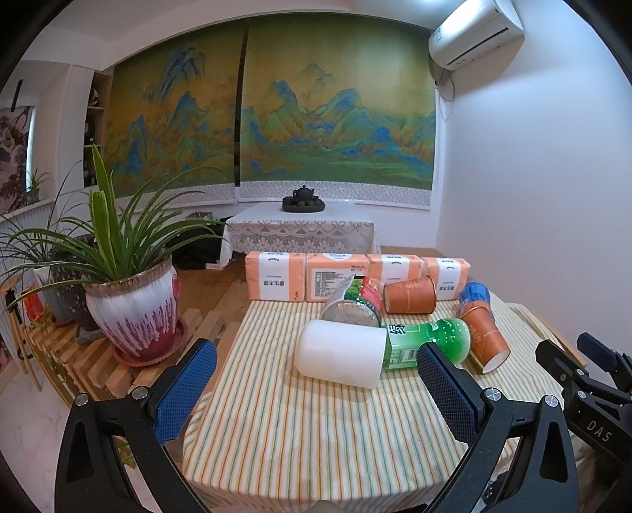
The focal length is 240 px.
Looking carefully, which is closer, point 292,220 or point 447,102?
point 292,220

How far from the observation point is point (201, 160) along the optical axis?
159.4 cm

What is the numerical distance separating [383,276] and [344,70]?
5.686 feet

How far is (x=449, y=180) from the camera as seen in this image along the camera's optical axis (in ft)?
5.133

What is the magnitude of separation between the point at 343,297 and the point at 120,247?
1.044ft

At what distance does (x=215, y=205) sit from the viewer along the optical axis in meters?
1.735

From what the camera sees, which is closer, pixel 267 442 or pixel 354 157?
pixel 267 442

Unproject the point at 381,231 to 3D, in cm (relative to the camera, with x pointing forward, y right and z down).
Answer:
(184.2, 50.2, -29.2)

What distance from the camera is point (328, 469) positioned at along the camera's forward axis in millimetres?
169

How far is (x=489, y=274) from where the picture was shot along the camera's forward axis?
116.5 centimetres

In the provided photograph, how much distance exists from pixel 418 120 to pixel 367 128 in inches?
16.65

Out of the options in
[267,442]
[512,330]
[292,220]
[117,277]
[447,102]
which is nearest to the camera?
[267,442]

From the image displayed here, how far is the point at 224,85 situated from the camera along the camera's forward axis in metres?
1.363

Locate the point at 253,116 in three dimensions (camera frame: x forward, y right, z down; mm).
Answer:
(1490, -472, -1123)

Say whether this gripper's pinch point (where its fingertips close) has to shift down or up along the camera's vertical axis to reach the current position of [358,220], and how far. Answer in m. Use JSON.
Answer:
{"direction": "up", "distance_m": 0.264}

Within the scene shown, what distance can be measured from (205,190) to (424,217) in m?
1.742

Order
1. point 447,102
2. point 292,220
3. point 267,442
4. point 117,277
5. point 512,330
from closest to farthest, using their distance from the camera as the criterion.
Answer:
1. point 267,442
2. point 117,277
3. point 512,330
4. point 292,220
5. point 447,102

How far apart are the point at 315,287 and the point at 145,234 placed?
305mm

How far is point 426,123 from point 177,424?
2043mm

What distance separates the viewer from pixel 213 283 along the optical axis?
3.964ft

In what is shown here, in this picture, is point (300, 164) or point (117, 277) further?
point (300, 164)

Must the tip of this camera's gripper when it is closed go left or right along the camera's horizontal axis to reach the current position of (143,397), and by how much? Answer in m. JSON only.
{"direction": "left", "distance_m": 0.059}

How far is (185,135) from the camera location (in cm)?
151.0

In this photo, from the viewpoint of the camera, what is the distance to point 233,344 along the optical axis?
13.27 inches

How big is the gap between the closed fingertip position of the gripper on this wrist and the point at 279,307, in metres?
0.317

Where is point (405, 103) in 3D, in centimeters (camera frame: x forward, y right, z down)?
(143.5, 66.0, -124.6)

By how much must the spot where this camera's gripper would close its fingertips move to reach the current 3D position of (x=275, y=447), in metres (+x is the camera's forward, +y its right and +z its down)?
(0.060, -0.041, 0.142)
